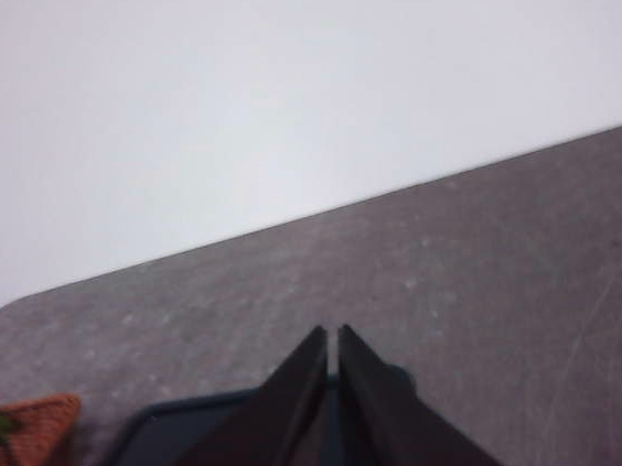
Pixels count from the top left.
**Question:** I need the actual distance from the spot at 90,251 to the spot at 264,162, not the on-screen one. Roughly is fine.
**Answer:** 39 cm

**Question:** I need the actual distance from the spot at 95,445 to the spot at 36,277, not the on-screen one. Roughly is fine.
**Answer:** 62 cm

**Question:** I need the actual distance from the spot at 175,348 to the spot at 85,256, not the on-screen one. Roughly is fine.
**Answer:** 45 cm

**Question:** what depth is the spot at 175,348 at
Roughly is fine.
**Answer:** 58 cm

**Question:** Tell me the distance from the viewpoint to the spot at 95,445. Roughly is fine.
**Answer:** 47 cm

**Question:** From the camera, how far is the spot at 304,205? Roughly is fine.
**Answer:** 80 cm

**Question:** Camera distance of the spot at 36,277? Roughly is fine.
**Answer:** 98 cm

